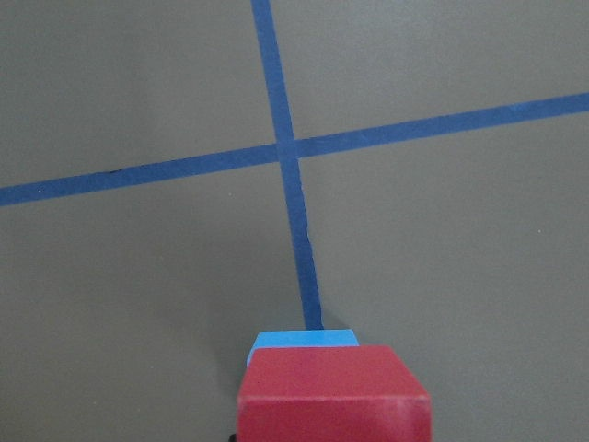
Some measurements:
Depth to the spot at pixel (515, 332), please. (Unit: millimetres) 228 millimetres
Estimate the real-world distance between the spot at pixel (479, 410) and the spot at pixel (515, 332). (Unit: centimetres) 4.6 centimetres
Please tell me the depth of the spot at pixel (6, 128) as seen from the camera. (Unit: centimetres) 23.5 centimetres
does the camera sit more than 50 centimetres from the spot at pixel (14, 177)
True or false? false
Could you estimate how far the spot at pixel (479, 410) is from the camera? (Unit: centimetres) 22.8 centimetres
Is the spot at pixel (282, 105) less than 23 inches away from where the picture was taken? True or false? true
